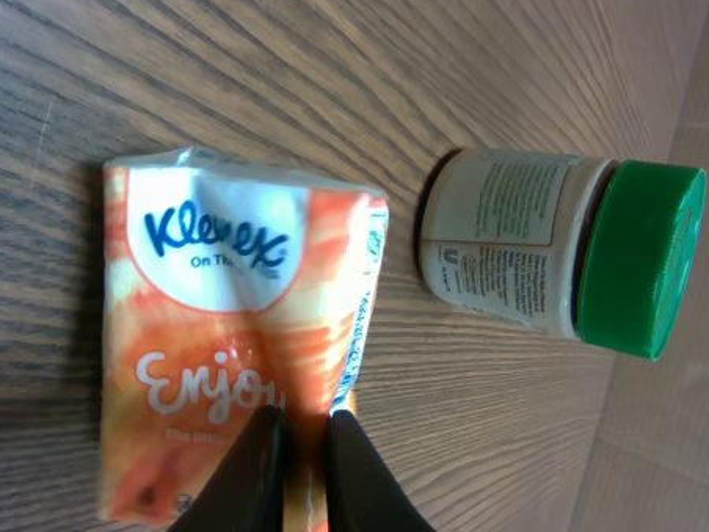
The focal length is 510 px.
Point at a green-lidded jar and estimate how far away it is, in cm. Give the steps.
Location: (557, 234)
Edges: (534, 326), (574, 155)
Apparent size = √((574 - 534)² + (326 - 155)²) = 176 px
Actual size ≈ 6.2 cm
Distance = focal length · actual size / apparent size = 510 · 6.2 / 176 = 18.0 cm
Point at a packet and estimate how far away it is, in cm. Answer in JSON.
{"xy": [247, 242], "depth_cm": 8.7}
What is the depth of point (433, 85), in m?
0.192
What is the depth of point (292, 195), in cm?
8.5
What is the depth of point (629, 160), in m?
0.170
